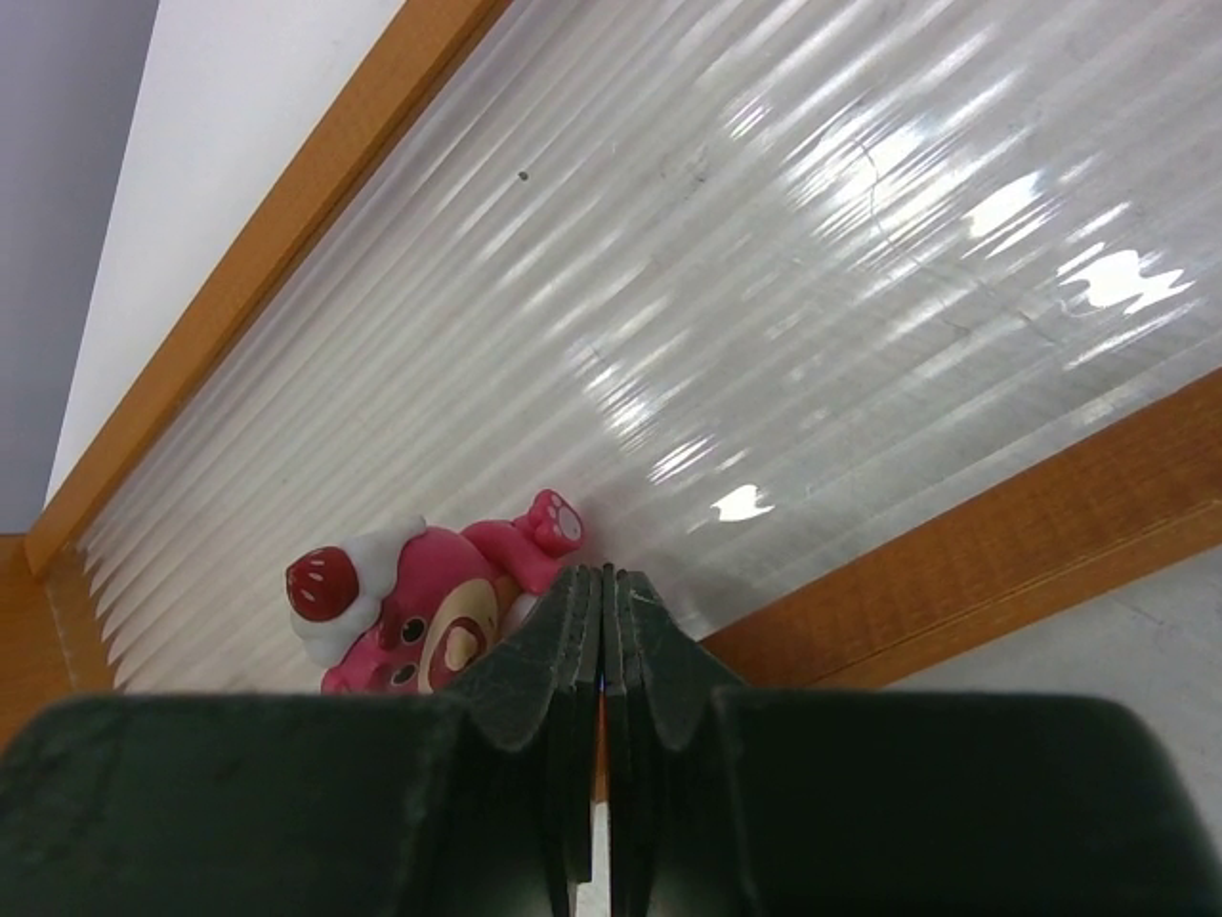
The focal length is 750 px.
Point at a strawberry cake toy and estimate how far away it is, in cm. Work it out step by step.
Location: (401, 606)
Endpoints: (303, 644), (557, 561)
Span in pixels = sqrt((557 - 303)**2 + (644 - 561)**2) = 267 px
True span ~ 5.3 cm
Distance from the camera = focal length * true span / span in pixels = 750 * 5.3 / 267 = 14.9 cm
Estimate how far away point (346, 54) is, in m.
0.227
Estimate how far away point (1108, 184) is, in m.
0.118
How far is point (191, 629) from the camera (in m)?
0.273
